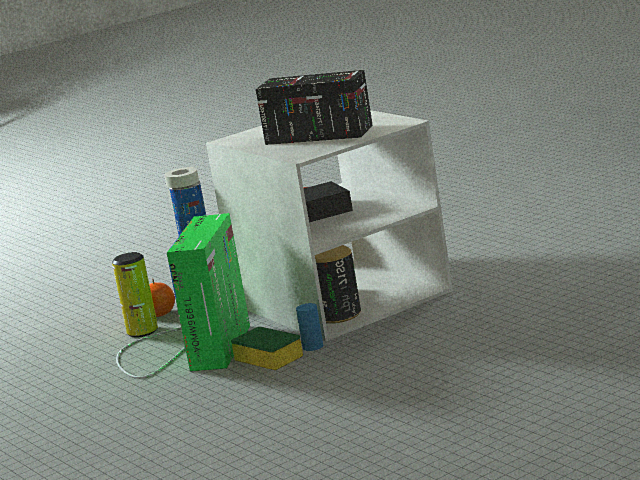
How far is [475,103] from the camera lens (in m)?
3.880

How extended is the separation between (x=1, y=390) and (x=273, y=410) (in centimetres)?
50.0

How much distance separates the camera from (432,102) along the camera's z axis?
12.986ft

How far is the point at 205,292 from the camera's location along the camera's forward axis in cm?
247.9

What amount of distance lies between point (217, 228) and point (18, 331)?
1.631 feet

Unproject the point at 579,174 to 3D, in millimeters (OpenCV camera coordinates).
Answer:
(506, -128, 3195)

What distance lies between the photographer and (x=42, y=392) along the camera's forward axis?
2.543 metres

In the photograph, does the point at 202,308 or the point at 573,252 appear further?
the point at 573,252

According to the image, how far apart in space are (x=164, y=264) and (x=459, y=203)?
1.887ft

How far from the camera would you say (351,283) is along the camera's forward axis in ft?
8.529

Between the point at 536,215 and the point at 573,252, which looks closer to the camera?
the point at 573,252

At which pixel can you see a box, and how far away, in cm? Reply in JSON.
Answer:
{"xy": [208, 291], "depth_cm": 247.8}

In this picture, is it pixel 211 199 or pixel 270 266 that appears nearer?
pixel 270 266

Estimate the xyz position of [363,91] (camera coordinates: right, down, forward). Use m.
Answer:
(0.069, -0.235, 2.586)

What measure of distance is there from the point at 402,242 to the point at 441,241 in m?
0.114

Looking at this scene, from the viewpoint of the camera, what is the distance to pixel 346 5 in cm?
546.4

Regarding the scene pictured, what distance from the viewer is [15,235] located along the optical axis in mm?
3421

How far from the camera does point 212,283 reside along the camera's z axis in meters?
2.480
